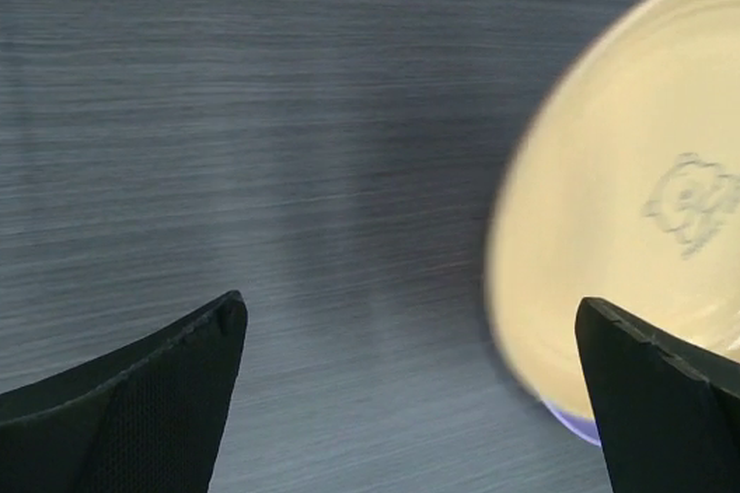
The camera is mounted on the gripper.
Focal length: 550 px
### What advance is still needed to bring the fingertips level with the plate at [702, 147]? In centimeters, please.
Roughly 8.5cm ahead of the tips.

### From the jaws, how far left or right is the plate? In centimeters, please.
About 11.3cm to the right, I think.

